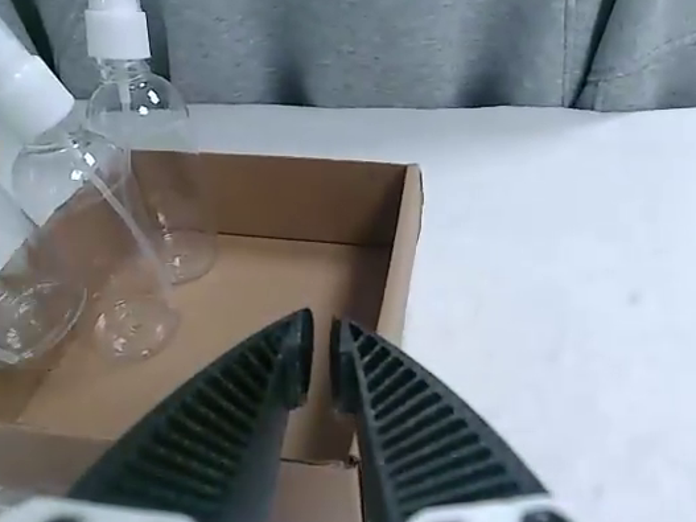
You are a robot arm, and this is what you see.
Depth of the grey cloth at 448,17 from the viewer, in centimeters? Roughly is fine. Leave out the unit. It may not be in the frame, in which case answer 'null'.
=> 44
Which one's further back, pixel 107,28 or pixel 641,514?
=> pixel 107,28
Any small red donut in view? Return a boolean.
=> False
